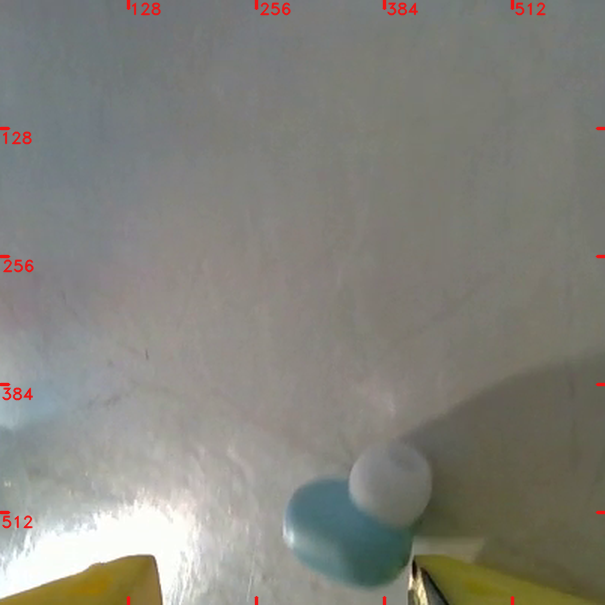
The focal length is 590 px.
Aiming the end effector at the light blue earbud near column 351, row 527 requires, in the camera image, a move up.
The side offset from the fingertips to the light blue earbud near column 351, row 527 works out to 1.0 cm to the right.
